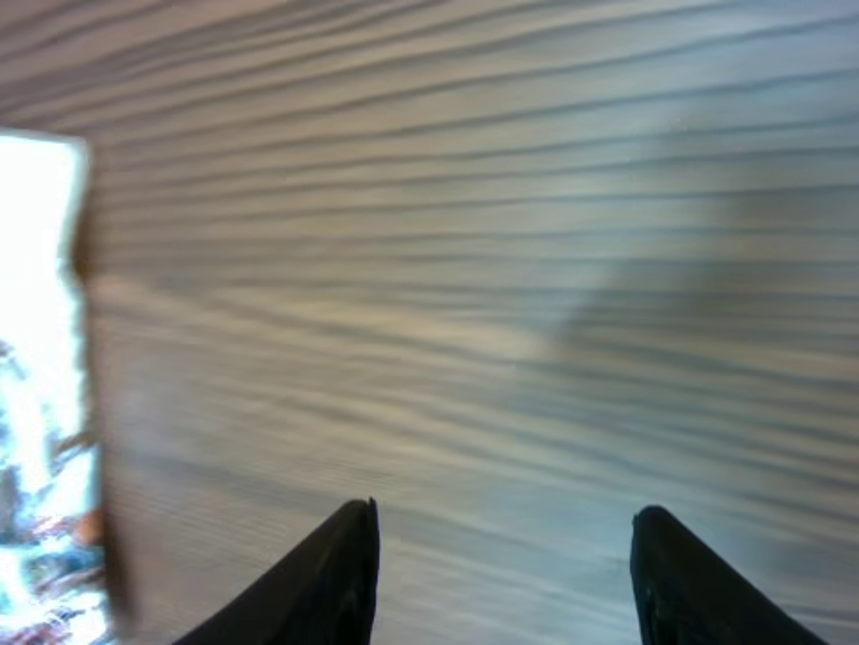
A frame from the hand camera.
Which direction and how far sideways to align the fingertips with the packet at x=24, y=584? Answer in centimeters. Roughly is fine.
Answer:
Left 20 cm
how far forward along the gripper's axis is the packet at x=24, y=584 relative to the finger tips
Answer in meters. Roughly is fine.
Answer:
0.10 m
